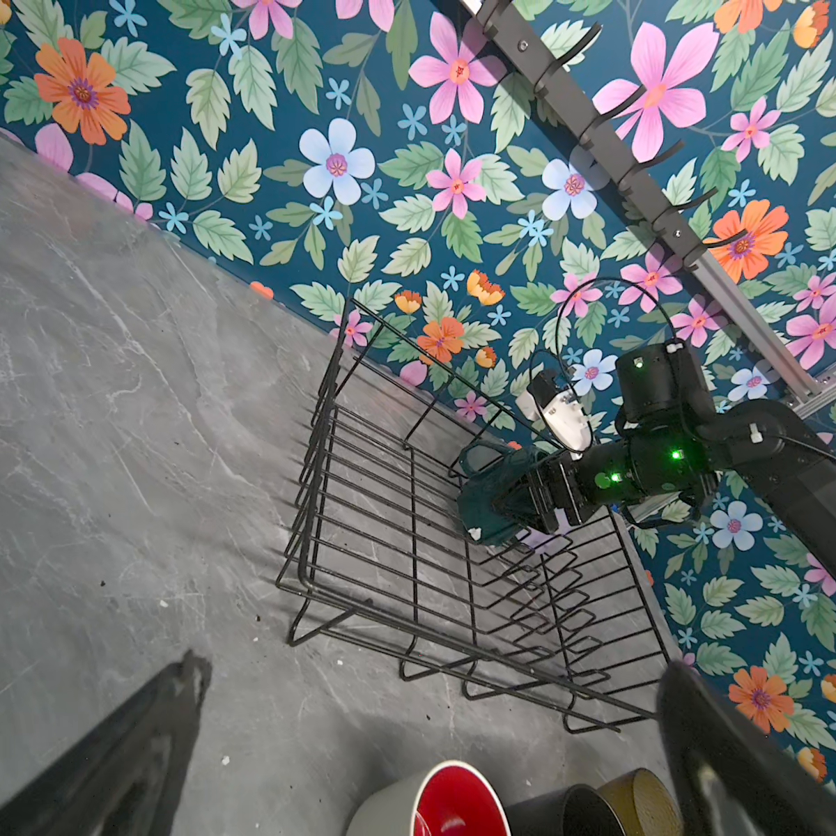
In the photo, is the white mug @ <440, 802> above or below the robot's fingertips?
Below.

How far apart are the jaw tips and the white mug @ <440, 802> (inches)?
11.9 inches.

